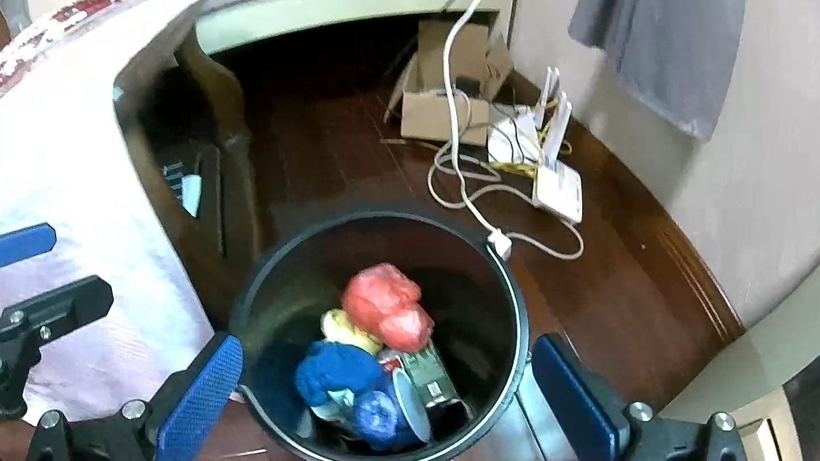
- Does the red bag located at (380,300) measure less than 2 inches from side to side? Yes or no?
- no
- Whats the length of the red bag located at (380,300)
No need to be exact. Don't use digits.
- four inches
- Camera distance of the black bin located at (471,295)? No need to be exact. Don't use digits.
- thirteen inches
